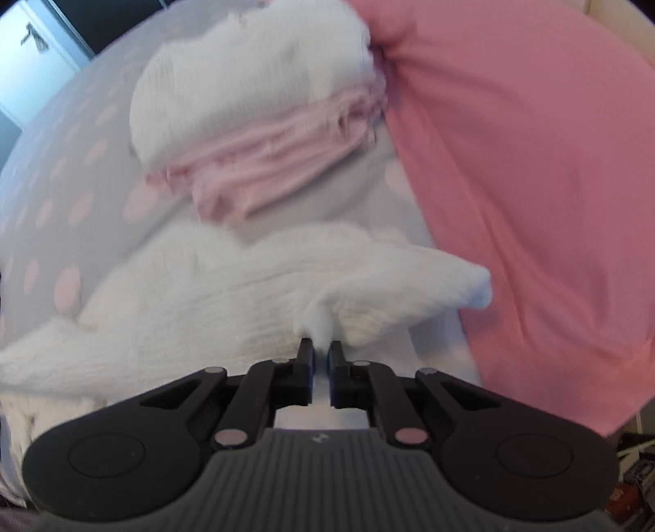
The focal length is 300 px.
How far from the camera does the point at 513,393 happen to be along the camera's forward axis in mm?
189

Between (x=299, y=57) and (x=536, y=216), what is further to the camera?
(x=299, y=57)

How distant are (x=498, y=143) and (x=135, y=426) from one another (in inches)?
11.11

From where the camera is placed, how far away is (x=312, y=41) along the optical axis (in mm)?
279

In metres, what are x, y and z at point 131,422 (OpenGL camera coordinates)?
(-0.043, -0.034, -0.055)

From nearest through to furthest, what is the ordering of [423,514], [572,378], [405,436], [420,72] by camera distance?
[423,514]
[405,436]
[572,378]
[420,72]

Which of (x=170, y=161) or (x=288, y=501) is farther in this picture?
(x=170, y=161)

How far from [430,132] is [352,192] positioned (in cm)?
10.3

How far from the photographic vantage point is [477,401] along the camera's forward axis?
2.86 inches

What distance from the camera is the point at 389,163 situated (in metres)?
0.296

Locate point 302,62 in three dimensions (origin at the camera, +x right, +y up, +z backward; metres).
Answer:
(-0.021, 0.227, -0.272)

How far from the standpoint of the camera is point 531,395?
0.182 meters

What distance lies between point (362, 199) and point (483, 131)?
5.23 inches

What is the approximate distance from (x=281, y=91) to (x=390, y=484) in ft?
1.050

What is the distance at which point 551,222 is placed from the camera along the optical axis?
181 mm

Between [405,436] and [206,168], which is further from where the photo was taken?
[206,168]

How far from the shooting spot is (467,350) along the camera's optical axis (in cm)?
21.4

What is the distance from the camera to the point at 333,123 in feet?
0.898

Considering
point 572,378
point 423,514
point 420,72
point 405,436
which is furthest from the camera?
point 420,72

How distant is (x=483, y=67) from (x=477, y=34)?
7.1 centimetres

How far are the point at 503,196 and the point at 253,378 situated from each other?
0.226 meters

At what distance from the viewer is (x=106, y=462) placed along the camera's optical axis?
0.041 metres

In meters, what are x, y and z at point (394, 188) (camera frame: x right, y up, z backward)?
(0.071, 0.084, -0.286)
